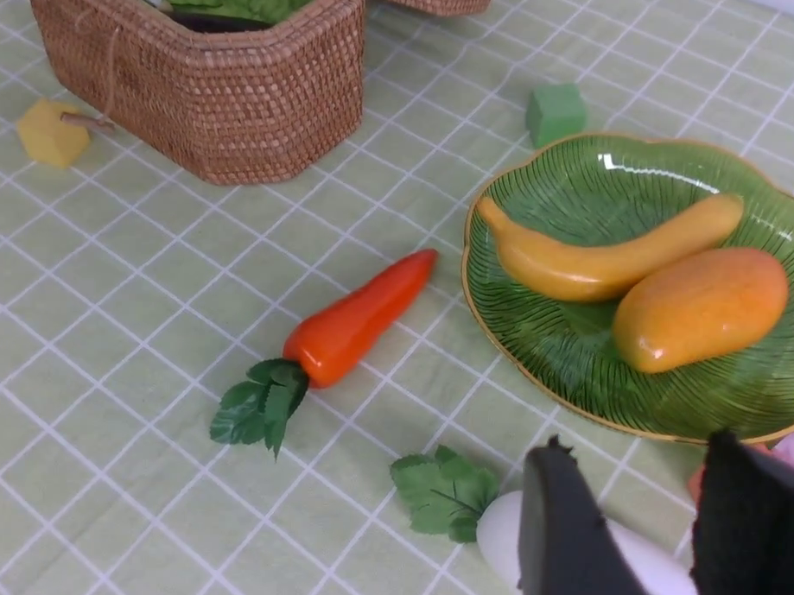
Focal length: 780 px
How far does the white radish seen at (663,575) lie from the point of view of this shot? 38.7 cm.
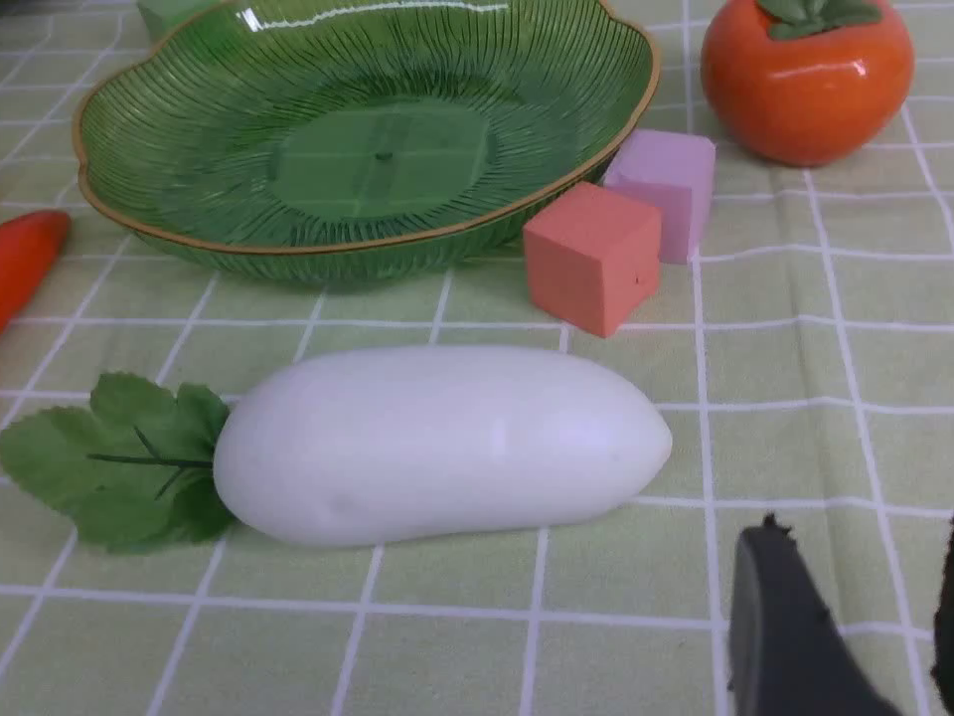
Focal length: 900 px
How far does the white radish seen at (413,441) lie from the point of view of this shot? 23.4 cm.
